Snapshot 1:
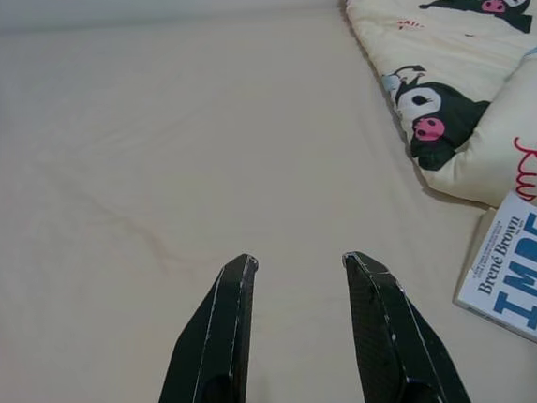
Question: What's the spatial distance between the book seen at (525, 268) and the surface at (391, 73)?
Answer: 38.7 cm.

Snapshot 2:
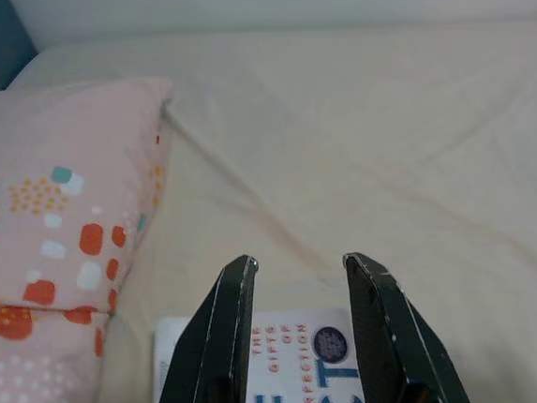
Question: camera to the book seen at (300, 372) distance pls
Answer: 37.3 cm.

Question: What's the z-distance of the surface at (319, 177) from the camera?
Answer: 57.6 cm.

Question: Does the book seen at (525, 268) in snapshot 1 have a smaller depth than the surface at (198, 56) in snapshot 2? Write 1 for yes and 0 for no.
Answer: 1

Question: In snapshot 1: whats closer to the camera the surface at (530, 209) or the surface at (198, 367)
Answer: The surface at (198, 367).

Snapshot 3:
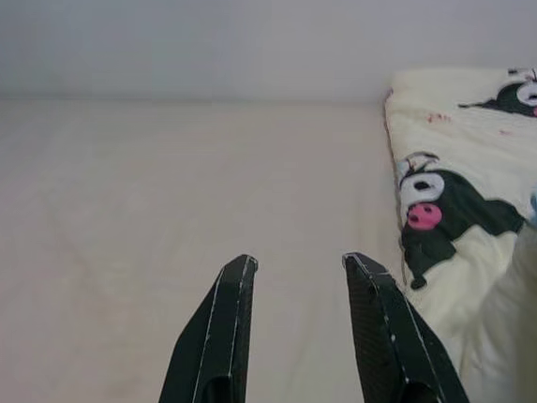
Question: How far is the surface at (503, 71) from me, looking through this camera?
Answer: 81.4 cm.

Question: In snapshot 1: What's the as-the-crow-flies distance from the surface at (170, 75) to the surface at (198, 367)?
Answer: 78.6 cm.

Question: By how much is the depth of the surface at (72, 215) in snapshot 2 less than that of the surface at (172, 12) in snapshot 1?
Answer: 49.1 cm.

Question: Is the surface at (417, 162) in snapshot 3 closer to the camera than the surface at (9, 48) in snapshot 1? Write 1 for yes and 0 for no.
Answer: 1

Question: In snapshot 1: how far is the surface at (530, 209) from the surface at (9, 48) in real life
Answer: 105.5 cm.

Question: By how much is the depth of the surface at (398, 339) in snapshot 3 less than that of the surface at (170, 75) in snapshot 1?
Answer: 70.4 cm.

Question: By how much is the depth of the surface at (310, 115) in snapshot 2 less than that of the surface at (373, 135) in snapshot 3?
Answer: 11.7 cm.

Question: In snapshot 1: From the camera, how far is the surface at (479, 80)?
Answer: 60.6 cm.

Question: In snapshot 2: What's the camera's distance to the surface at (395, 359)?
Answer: 7.2 cm.

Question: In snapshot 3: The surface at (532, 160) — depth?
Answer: 56.2 cm.

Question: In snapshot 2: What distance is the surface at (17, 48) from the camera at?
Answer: 85.4 cm.

